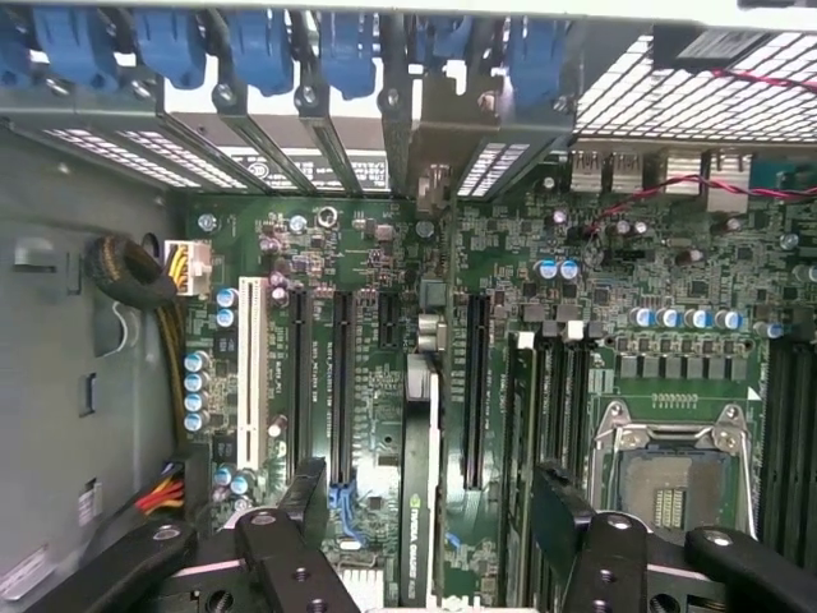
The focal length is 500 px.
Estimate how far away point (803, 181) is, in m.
0.228
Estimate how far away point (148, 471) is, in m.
0.216
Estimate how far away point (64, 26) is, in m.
0.105
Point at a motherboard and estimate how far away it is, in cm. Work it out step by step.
Location: (589, 332)
Edge pixels: (188, 395), (766, 391)
Size in the image = sqrt((766 - 188)**2 + (395 - 391)**2) = 578 px
Real size ~ 27.1 cm
Distance = focal length * real size / size in the image = 500 * 27.1 / 578 = 23.4 cm
